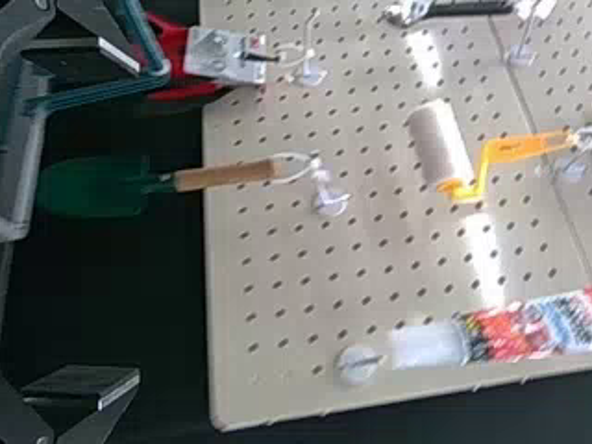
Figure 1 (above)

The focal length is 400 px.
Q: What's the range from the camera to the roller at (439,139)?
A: About 35.0 cm.
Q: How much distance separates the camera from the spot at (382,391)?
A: About 37.1 cm.
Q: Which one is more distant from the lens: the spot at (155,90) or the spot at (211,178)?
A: The spot at (155,90).
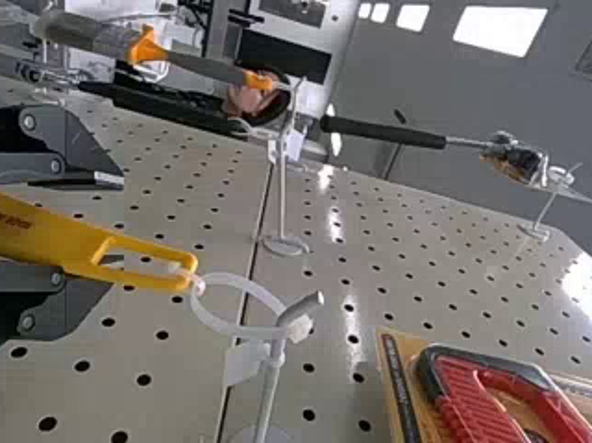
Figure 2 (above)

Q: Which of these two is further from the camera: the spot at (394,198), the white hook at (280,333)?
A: The spot at (394,198).
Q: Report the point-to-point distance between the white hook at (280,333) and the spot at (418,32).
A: About 309.1 cm.
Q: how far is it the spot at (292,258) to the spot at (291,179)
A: About 15.2 cm.
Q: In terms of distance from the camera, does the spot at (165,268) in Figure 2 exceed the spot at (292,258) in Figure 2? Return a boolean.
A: False
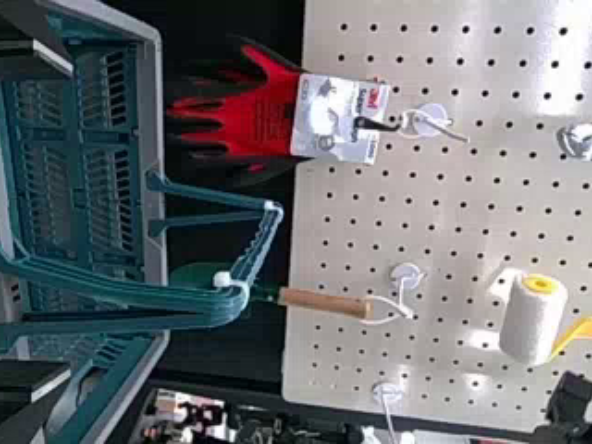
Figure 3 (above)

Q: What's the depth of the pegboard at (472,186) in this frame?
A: About 44.7 cm.
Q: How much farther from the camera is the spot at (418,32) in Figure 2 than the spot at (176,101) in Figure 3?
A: 240.9 cm.
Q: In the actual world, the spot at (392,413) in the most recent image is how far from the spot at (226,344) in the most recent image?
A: About 25.6 cm.
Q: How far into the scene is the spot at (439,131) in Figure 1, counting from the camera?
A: About 35.1 cm.
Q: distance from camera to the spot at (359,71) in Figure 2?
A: About 328.3 cm.
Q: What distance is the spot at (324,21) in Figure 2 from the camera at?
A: About 277.9 cm.
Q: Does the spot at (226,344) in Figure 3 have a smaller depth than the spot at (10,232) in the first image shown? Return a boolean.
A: False
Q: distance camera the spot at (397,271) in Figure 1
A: About 41.3 cm.
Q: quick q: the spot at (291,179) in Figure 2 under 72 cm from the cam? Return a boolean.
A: True
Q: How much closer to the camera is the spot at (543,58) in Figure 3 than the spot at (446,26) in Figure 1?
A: 13.4 cm.
